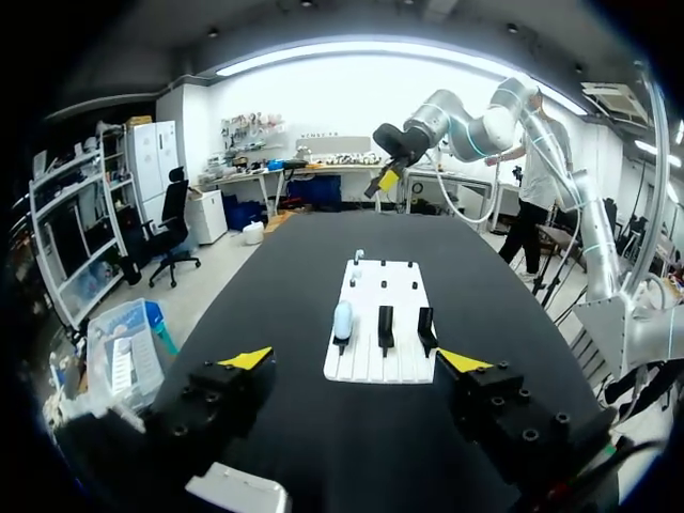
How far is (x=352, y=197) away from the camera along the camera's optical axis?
3152mm

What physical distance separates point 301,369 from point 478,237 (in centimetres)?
66.0

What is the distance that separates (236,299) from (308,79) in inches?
132.89

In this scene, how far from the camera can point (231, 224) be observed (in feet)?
9.069

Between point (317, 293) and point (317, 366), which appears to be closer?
point (317, 366)

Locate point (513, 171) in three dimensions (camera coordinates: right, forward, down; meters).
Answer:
(2.141, 2.337, -1.341)

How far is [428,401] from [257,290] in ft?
1.242

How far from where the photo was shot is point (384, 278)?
0.455 meters

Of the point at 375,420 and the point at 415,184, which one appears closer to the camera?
the point at 375,420

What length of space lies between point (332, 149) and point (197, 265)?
227.0cm

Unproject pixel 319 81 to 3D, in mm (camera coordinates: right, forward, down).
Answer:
(-541, 2322, -2635)

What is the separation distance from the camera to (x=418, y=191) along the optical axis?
265.6 cm

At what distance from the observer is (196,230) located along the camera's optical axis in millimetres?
2290

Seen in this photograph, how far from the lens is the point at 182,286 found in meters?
1.692

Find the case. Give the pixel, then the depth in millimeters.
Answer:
(342, 319), 291 millimeters

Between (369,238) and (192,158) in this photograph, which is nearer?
(369,238)

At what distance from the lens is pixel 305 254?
0.565m

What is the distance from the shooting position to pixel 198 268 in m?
1.959
